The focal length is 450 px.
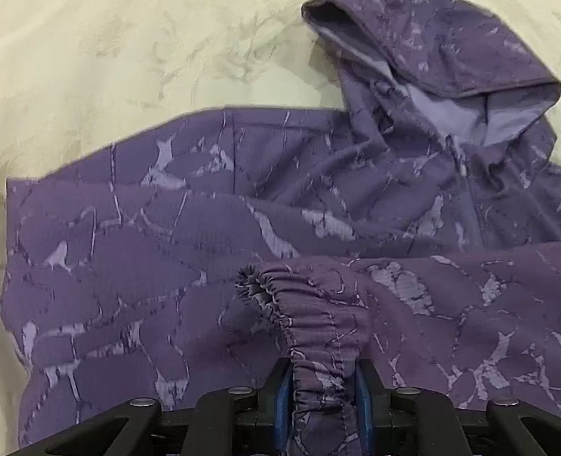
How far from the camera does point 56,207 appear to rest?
0.182 metres

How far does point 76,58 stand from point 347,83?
190 mm

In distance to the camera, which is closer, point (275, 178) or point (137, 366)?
point (137, 366)

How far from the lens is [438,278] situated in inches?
7.61

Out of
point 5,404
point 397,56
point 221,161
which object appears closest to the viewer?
point 5,404

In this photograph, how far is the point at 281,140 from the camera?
25.8 centimetres

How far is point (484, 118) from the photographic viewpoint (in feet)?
1.105

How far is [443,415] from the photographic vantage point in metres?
0.082

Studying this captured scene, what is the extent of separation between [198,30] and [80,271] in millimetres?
224

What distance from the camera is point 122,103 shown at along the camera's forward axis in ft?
0.836

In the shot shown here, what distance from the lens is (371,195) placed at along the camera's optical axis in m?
0.258

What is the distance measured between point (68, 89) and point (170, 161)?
95 mm

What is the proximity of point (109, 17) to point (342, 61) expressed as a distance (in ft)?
0.600

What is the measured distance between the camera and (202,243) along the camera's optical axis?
0.199m

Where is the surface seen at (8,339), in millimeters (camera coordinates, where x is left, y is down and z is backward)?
(122, 46, -166)

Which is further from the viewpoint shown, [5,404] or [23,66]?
[23,66]

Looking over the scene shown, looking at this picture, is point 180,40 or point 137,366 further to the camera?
point 180,40

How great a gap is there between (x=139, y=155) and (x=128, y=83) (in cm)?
7.4

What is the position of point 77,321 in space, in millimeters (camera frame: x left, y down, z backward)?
(79, 34, -156)

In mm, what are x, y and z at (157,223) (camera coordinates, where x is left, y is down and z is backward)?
(55, -2, -193)

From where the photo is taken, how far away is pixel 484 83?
33.3cm

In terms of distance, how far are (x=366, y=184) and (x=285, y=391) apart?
172mm

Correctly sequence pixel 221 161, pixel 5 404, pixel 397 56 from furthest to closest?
1. pixel 397 56
2. pixel 221 161
3. pixel 5 404
